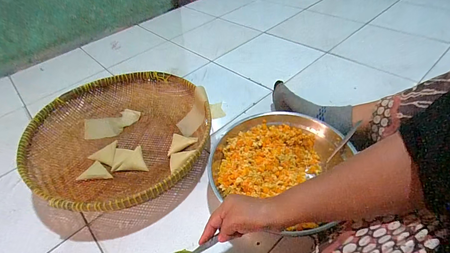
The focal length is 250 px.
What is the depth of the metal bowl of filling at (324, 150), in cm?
55.7
